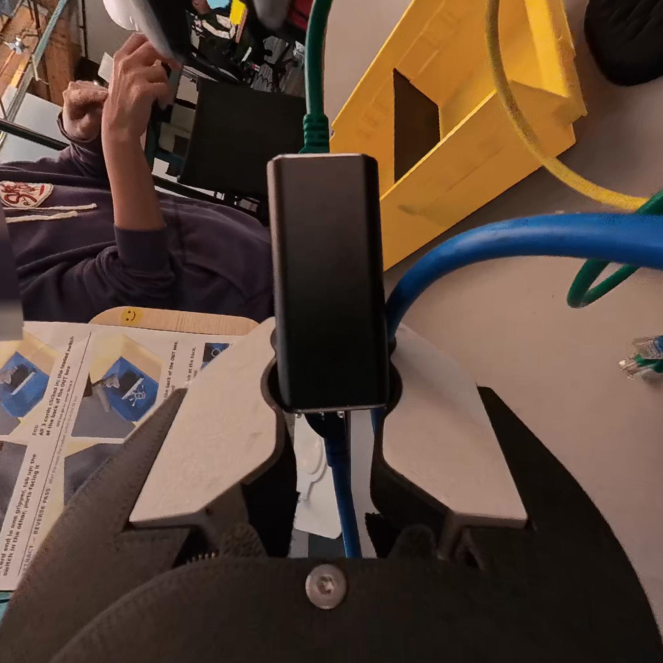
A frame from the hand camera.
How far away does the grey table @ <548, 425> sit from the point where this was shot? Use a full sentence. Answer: The camera is separated from the grey table @ <548, 425> by 25 cm.
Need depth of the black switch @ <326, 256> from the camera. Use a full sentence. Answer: From the look of it, the black switch @ <326, 256> is 8 cm from the camera.
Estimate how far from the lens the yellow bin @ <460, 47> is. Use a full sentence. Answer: The photo places the yellow bin @ <460, 47> at a depth of 39 cm.
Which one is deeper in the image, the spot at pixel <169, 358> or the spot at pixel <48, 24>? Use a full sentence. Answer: Of the spot at pixel <48, 24> and the spot at pixel <169, 358>, the one sitting further away is the spot at pixel <48, 24>.
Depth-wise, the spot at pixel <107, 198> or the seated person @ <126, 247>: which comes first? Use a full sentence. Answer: Of the two, the spot at pixel <107, 198> and the seated person @ <126, 247>, the one nearest the camera is the seated person @ <126, 247>.
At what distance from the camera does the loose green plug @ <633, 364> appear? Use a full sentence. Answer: From where the picture was taken, the loose green plug @ <633, 364> is about 21 cm away.
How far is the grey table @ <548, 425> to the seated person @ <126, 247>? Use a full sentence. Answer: Going straight from the grey table @ <548, 425> to the seated person @ <126, 247> covers 63 cm.
